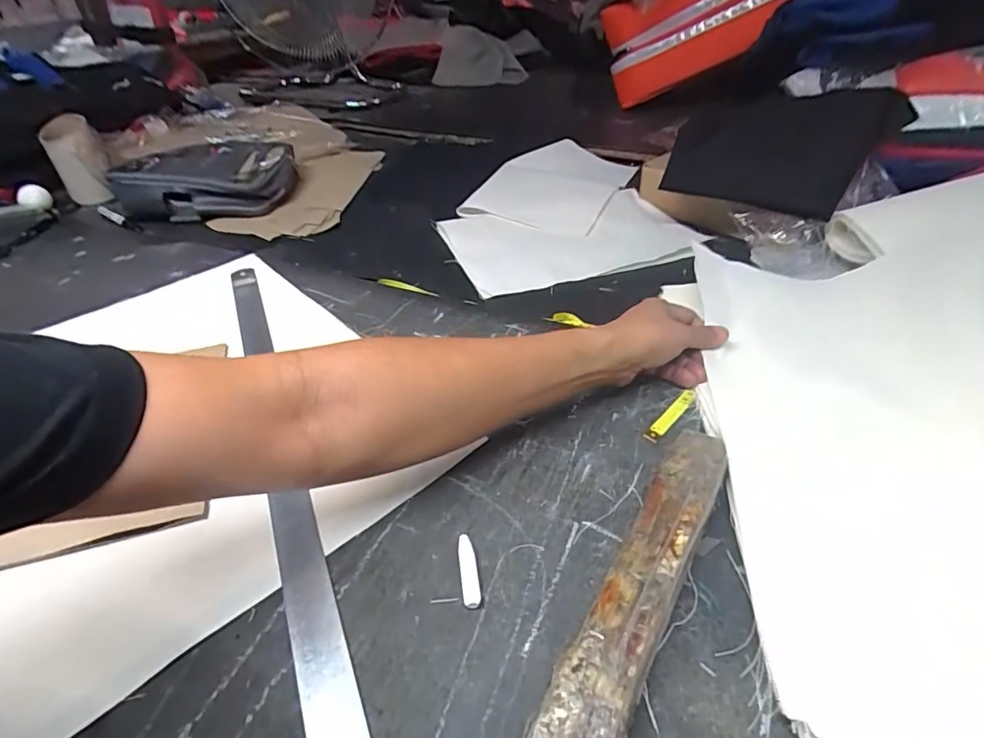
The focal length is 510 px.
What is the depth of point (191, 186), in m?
0.90
